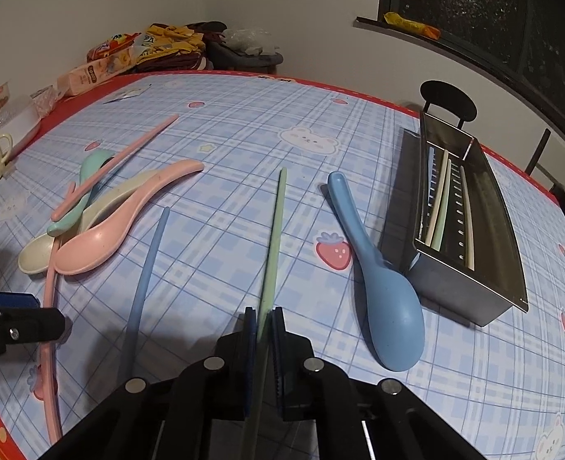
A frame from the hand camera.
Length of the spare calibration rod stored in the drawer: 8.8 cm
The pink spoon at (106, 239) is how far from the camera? about 0.142 meters
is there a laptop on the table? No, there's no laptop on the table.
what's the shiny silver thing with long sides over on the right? a metal tray holding sticks
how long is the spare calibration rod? The spare calibration rod is 8.8 cm long.
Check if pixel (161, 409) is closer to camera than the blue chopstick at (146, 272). yes
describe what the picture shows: A black gripper is at a green chopstick over a plaid tablecloth, with colored spoons, more chopsticks and a metal tray around it.
